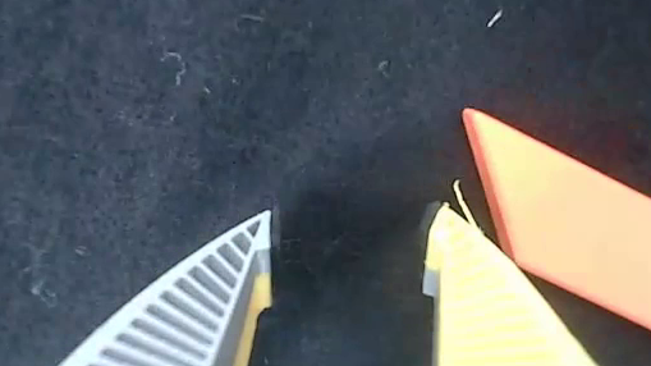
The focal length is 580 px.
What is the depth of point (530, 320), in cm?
9.3
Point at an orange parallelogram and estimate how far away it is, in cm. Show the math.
Position in the image: (583, 228)
Edges: (554, 283), (608, 176)
Size in the image = sqrt((608 - 554)**2 + (283 - 176)**2) = 120 px
Actual size ~ 2.6 cm
Distance = focal length * actual size / size in the image = 580 * 2.6 / 120 = 12.6 cm
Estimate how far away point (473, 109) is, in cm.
12.5
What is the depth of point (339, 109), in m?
0.124
